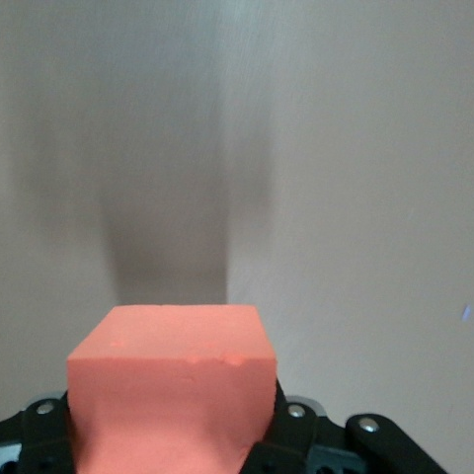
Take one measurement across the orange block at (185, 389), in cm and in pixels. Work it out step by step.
True size ≈ 6.1 cm
Edge pixels: (68, 389), (275, 389)
Size in pixels = 275 − 68 = 207 px
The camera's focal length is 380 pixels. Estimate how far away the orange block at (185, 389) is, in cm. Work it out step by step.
Depth = focal length × true size / size in pixels = 380 × 6.1 / 207 = 11.2 cm
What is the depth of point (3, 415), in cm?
24.2
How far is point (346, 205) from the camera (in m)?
0.224
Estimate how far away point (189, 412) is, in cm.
11.1
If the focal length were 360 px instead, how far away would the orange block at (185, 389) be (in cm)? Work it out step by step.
Depth = focal length × true size / size in pixels = 360 × 6.1 / 207 = 10.6 cm
